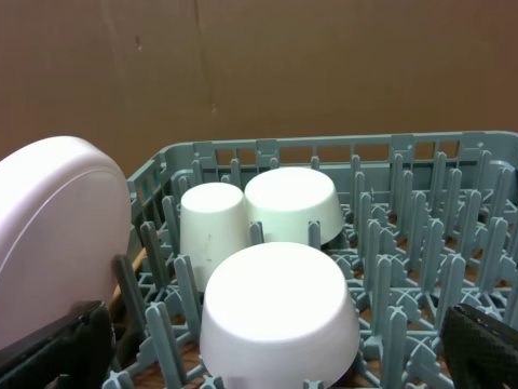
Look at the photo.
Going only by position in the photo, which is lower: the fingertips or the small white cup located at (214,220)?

The fingertips

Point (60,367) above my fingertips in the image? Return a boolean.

False

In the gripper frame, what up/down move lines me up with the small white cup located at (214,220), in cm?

down by 7.5

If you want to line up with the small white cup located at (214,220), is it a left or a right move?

left

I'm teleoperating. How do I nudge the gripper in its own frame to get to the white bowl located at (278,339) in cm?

right by 0.0, down by 8.8 and forward by 7.6

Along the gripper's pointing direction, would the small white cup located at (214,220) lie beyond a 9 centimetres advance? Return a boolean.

True

